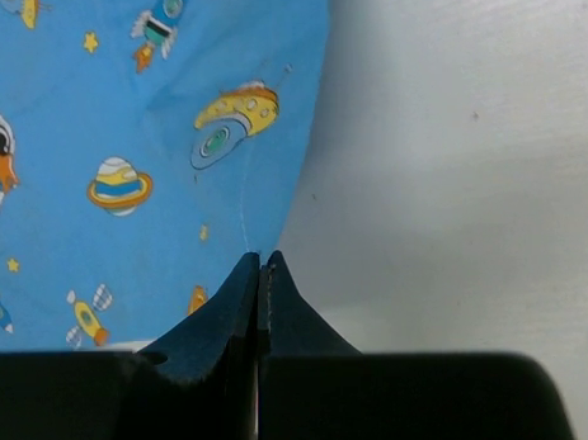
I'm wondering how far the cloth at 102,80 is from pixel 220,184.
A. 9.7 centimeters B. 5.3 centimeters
A
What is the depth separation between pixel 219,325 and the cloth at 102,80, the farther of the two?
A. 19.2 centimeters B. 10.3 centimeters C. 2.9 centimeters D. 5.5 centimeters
A
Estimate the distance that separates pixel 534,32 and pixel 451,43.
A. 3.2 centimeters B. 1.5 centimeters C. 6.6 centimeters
A
